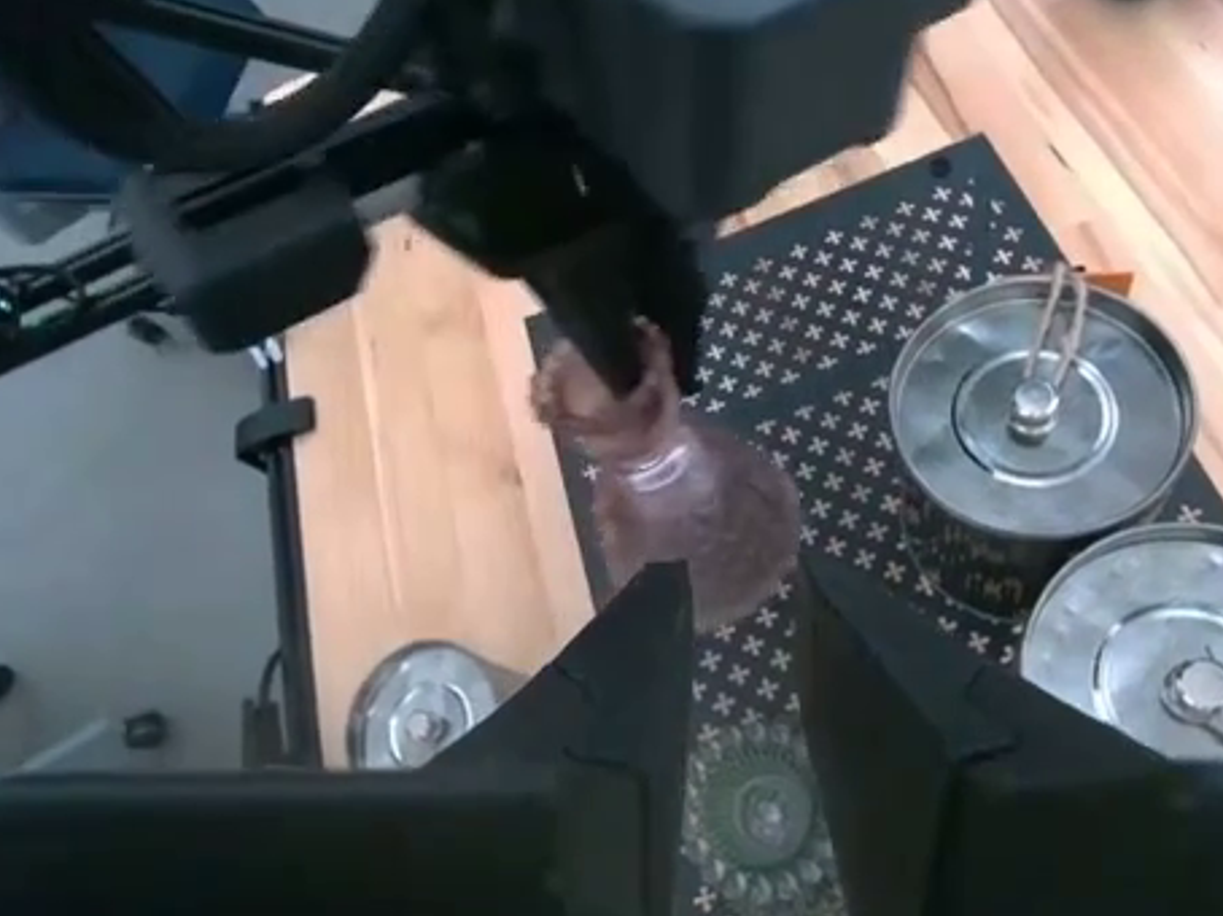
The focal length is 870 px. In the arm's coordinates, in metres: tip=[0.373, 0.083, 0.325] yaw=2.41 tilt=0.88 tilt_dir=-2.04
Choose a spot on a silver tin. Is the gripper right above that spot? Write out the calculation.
Silver tin: at (1200, 639)
Going straight down, the gripper lands at: (901, 806)
Error right in the picture: about 0.082 m
Error up in the picture: about 0.017 m
Picture right, in the arm's axes = (cos(yaw), sin(yaw)) = (cos(2.41), sin(2.41)) = (-0.744, 0.668)
Picture up, in the arm's axes = (-sin(yaw), cos(yaw)) = (-0.668, -0.744)
Move = error right * picture right + error up * picture up = 0.082 * (-0.744, 0.668) + 0.017 * (-0.668, -0.744) = (-0.072, 0.042) m
Target = tip + move = (0.373, 0.083) + (-0.072, 0.042) = (0.301, 0.125) m
Distance to move = sqrt((-0.072)^2 + 0.042^2) = 0.083 m
Lined up (within 0.02 m)? 0.083 >= 0.02, so no
